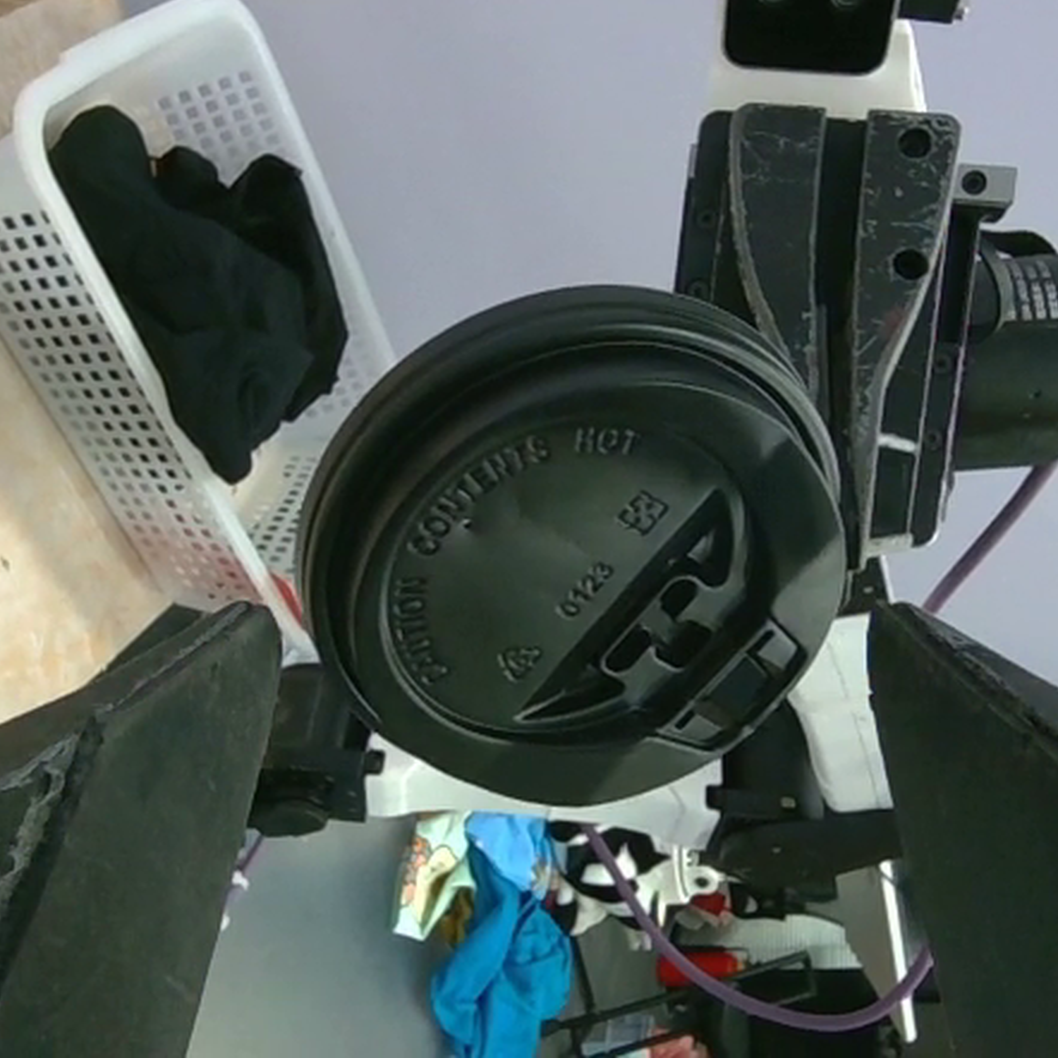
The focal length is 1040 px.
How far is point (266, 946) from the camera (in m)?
0.70
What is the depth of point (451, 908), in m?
0.94
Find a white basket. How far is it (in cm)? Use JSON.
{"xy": [32, 262], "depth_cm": 49.6}
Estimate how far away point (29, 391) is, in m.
0.57
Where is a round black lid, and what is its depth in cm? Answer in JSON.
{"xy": [575, 554], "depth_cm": 15.6}
